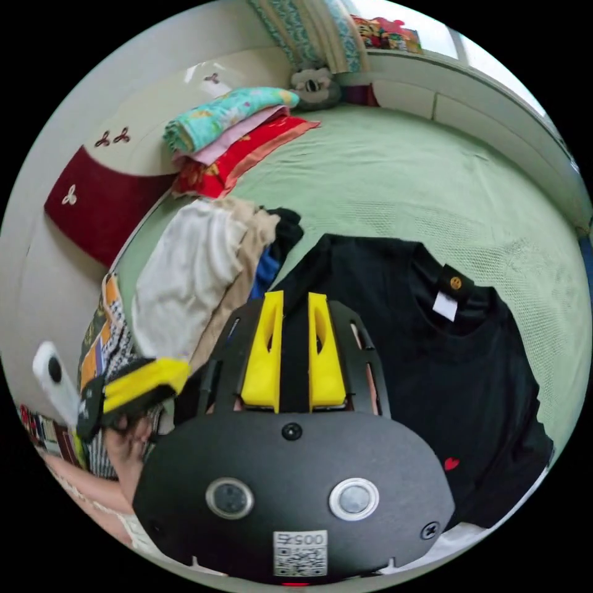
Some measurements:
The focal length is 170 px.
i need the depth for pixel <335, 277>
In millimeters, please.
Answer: 257
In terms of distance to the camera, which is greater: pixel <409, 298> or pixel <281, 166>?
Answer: pixel <281, 166>
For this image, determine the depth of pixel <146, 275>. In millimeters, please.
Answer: 274
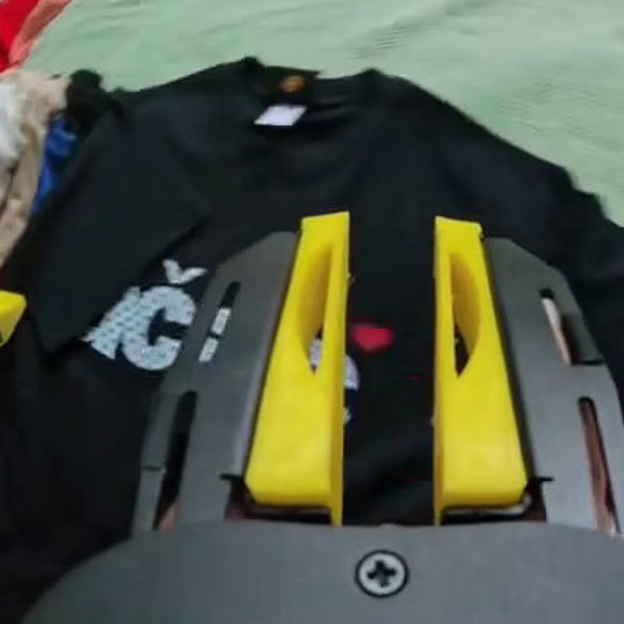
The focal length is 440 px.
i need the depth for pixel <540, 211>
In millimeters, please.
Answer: 317
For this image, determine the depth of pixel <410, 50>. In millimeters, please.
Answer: 423
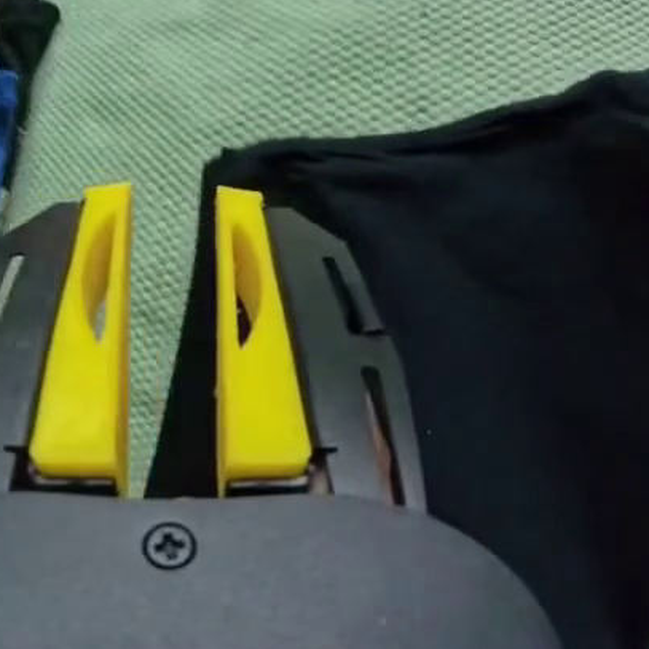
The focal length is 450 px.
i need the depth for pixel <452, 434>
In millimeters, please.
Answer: 211
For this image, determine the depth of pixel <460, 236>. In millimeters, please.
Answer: 215
